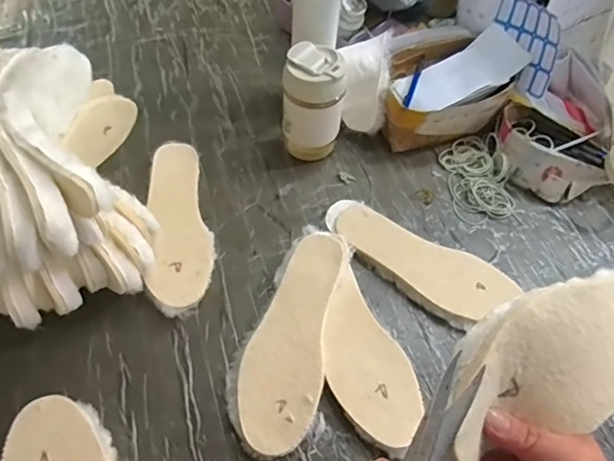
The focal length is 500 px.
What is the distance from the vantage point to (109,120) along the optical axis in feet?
2.039

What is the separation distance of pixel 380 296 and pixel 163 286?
0.874 ft

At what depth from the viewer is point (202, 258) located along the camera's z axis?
62.4 centimetres

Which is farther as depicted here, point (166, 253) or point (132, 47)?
point (132, 47)

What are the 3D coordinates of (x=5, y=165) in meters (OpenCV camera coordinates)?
(-0.256, -0.055, 0.422)

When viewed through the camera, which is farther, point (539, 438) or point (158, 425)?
point (158, 425)

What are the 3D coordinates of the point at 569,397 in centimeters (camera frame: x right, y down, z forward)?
(15.6, 9.9, 30.3)

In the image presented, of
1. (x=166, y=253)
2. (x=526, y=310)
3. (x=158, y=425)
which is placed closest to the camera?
(x=526, y=310)

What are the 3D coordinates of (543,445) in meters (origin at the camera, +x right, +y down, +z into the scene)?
(0.134, 0.121, 0.287)

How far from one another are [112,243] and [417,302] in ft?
1.192

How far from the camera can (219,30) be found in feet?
2.910

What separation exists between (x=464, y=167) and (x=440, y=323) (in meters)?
0.254

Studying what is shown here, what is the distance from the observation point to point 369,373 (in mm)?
550

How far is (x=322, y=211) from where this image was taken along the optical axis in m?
0.699

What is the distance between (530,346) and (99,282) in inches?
17.54

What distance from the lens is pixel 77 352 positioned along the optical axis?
0.566 metres

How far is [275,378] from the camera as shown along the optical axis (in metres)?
0.542

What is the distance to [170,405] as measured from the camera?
54.2cm

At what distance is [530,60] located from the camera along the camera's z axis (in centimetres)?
73.1

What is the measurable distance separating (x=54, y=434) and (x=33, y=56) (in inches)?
14.09

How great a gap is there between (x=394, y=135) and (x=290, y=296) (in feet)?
0.994

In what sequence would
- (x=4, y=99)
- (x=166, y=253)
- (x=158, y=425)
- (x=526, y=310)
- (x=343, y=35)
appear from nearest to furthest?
(x=526, y=310), (x=4, y=99), (x=158, y=425), (x=166, y=253), (x=343, y=35)

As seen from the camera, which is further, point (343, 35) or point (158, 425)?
point (343, 35)
